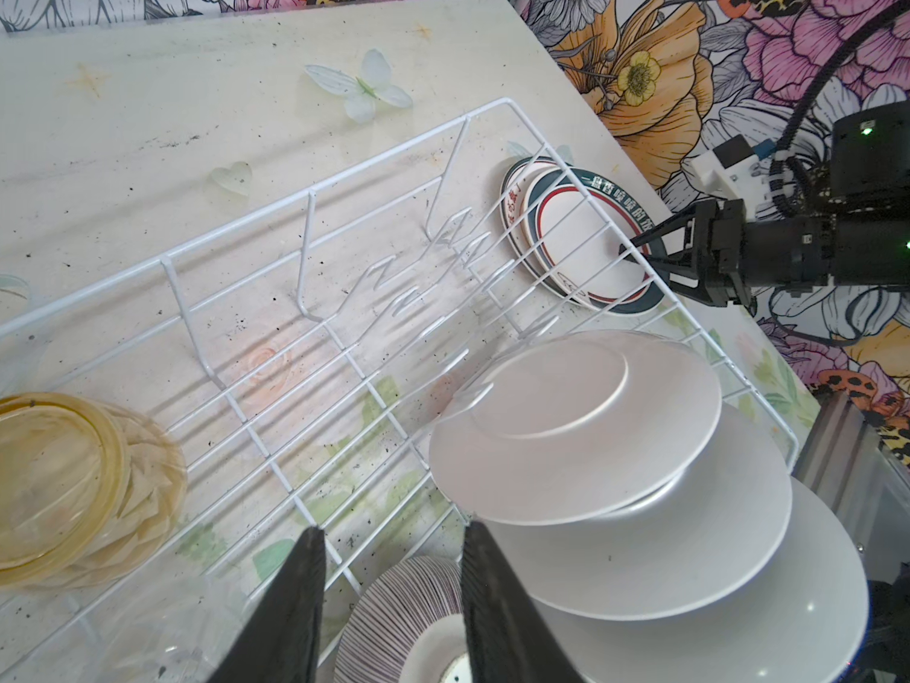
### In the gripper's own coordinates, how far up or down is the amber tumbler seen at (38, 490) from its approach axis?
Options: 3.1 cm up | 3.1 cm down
3.1 cm down

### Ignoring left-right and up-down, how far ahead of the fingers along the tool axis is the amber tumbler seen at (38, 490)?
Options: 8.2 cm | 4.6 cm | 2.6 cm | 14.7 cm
4.6 cm

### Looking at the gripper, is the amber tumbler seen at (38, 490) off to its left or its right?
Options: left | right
left

